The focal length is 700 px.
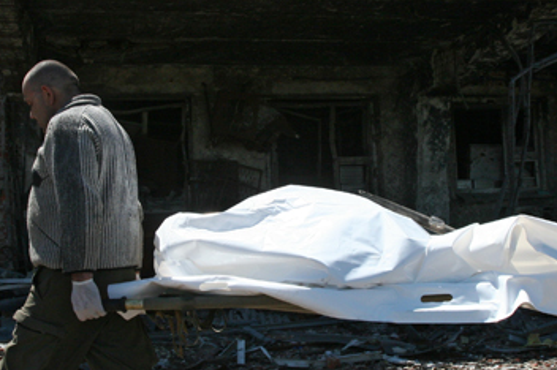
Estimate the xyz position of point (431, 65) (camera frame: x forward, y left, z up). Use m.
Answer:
(9.57, -2.10, 1.65)

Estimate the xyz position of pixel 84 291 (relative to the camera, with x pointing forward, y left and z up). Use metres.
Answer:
(2.79, 0.76, -0.42)

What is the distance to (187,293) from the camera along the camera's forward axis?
2.78m

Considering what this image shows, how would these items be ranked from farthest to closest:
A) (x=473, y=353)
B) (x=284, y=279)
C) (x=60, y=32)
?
1. (x=60, y=32)
2. (x=473, y=353)
3. (x=284, y=279)

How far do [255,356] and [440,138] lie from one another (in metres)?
4.99

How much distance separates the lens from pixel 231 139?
387 inches

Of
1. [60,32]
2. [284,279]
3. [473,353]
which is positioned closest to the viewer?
[284,279]

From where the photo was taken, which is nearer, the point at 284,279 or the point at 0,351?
the point at 284,279

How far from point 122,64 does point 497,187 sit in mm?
6025

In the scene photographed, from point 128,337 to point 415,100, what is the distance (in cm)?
764

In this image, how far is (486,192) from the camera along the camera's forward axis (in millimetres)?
10874

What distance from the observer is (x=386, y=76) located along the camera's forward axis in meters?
10.3

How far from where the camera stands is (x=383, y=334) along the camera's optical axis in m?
6.86

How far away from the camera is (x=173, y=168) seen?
32.5 feet

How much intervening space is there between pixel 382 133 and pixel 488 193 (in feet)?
6.63

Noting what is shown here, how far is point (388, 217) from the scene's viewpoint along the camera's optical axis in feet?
10.5

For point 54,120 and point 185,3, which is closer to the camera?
point 54,120

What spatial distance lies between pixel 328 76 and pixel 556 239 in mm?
7535

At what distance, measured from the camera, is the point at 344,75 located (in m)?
10.2

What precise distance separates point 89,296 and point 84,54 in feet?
22.5

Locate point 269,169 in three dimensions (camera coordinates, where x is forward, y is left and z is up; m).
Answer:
(10.14, 0.12, 0.22)

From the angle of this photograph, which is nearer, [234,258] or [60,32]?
[234,258]

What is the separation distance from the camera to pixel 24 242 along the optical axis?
9327 mm
